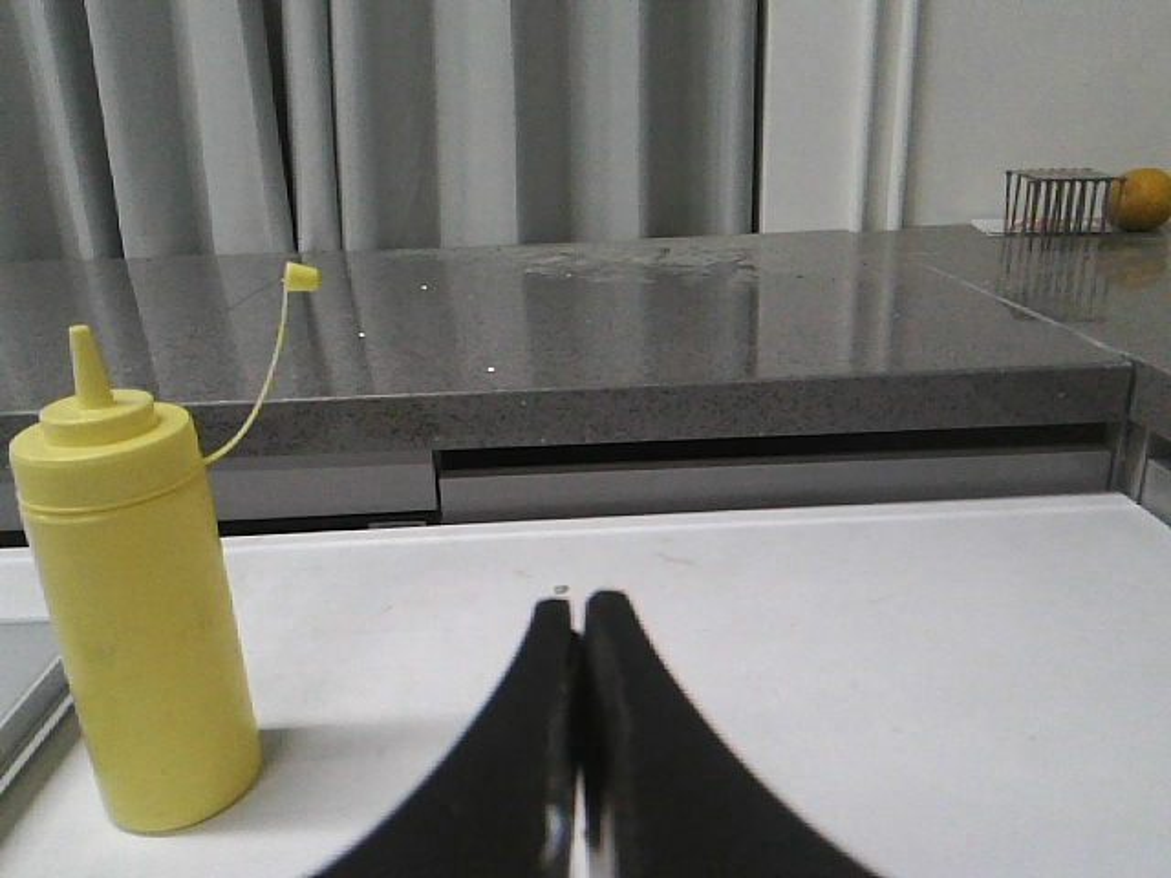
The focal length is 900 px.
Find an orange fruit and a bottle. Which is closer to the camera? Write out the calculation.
Orange fruit: at (1140, 202), depth: about 102.6 cm
Bottle: at (112, 474), depth: about 31.3 cm
Depths: 31.3 < 102.6
Closer to the camera: bottle
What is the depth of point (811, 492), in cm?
62.3
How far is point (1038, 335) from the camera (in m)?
0.660
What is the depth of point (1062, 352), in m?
0.618
